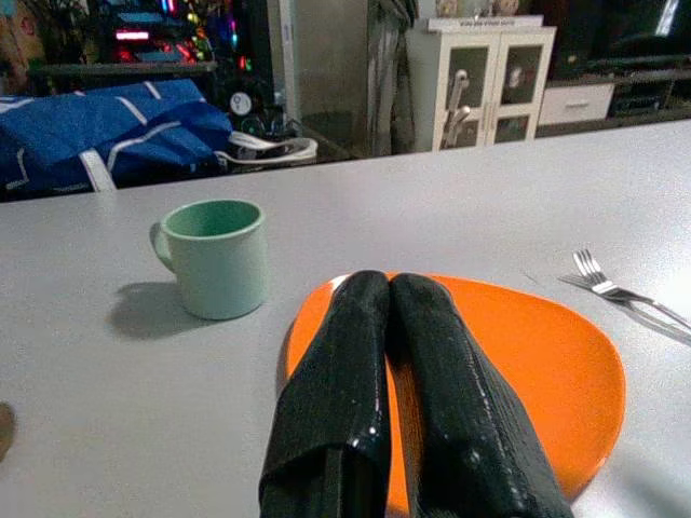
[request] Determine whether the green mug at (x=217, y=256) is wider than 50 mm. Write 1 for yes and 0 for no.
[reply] 1
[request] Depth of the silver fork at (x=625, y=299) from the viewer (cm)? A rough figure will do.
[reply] 40 cm
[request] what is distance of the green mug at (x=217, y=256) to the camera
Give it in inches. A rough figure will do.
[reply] 14 in
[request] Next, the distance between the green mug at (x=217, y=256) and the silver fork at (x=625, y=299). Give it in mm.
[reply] 363 mm
